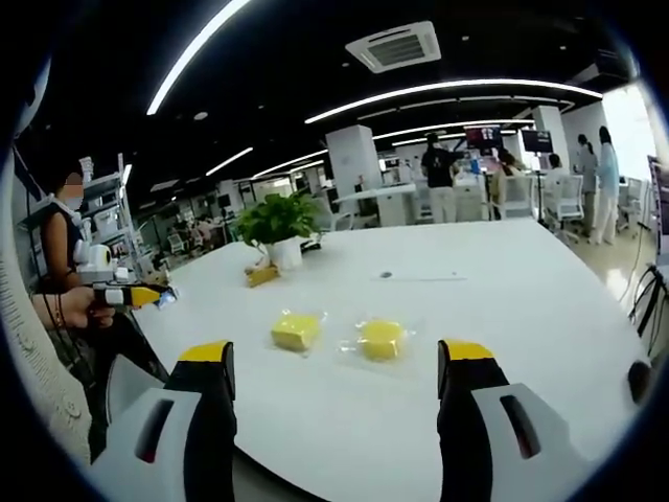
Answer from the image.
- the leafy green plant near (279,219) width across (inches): 7.3
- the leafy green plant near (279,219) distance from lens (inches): 32.8
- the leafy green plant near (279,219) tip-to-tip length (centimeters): 34.5
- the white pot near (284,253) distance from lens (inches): 35.2
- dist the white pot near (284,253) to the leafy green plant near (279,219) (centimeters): 14.9
